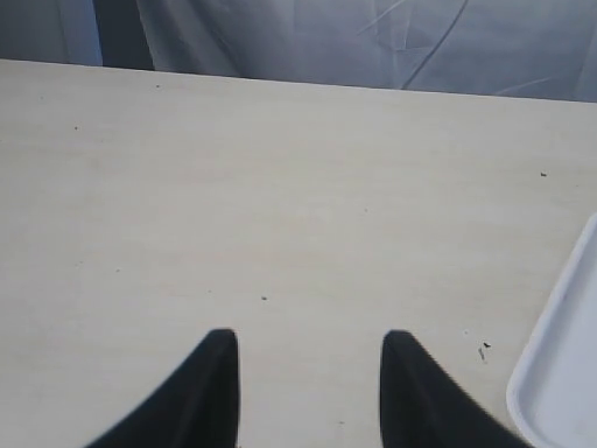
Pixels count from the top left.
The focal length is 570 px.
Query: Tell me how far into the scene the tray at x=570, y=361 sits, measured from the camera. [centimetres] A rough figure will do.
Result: 32 centimetres.
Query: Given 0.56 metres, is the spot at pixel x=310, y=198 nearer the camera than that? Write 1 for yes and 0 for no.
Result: 1
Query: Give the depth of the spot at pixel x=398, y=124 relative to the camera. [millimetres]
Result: 504 millimetres.
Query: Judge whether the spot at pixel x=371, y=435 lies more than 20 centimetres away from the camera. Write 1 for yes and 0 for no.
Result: 1
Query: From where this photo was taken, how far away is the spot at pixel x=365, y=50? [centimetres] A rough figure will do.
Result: 65 centimetres.
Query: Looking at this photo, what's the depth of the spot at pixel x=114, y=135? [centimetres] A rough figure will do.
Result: 46 centimetres.
